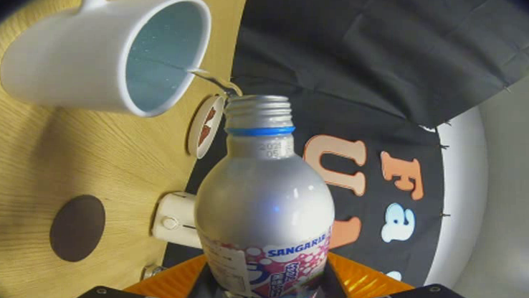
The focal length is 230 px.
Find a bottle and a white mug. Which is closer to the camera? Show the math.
Bottle: at (264, 199), depth: about 8.8 cm
White mug: at (104, 57), depth: about 6.7 cm
Comparison: 6.7 < 8.8
Answer: white mug
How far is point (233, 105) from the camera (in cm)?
9.3
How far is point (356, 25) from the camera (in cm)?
64.8
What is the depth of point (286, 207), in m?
0.09
